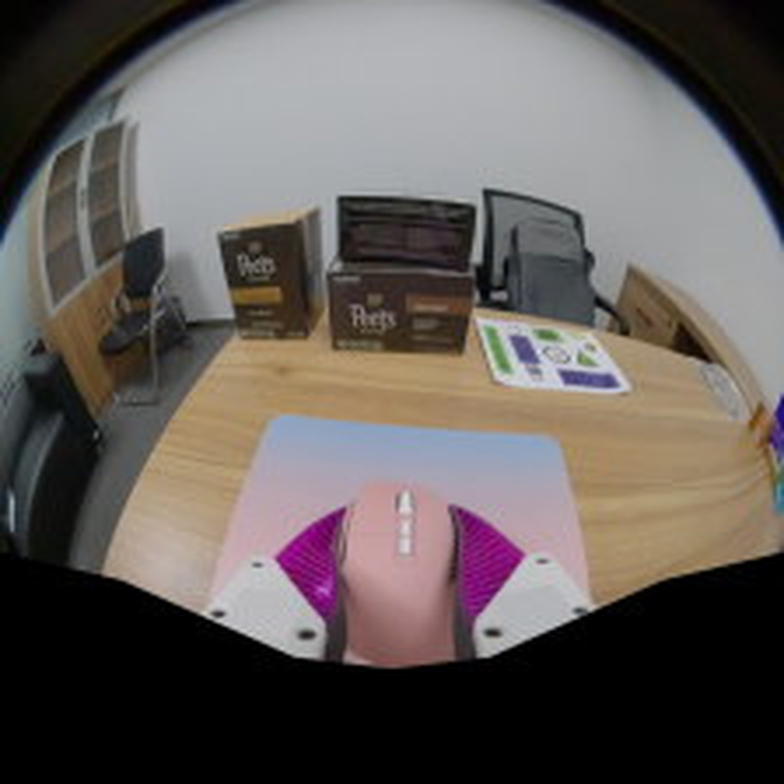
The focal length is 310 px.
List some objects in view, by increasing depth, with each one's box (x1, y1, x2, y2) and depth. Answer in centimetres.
blue pink mouse pad: [210, 416, 592, 598]; 22.7 cm
brown coffee box: [336, 192, 476, 273]; 26.5 cm
brown coffee box: [217, 210, 326, 340]; 29.1 cm
brown coffee box: [329, 259, 476, 354]; 30.6 cm
white printed sheet: [476, 315, 630, 396]; 35.1 cm
black mesh office chair: [476, 189, 630, 336]; 85.6 cm

